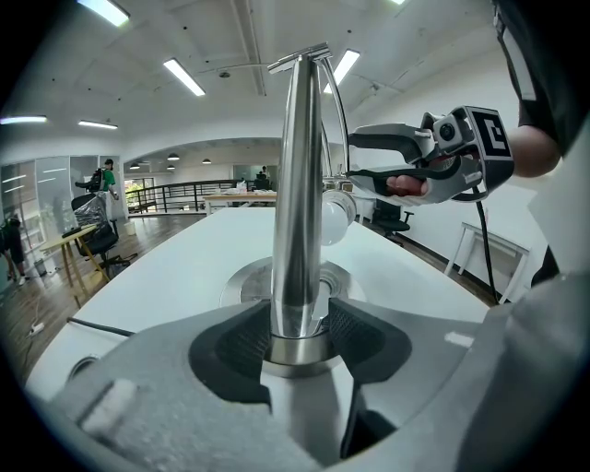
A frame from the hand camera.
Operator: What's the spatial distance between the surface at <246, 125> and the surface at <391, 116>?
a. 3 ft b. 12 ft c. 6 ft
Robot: b. 12 ft
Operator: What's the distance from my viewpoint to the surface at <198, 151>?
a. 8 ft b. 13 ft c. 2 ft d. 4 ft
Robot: b. 13 ft
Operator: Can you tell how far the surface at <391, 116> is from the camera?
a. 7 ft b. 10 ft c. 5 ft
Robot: a. 7 ft
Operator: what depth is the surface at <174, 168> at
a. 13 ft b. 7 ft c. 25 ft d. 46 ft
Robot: a. 13 ft
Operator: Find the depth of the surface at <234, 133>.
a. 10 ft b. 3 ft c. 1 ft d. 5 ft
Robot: a. 10 ft
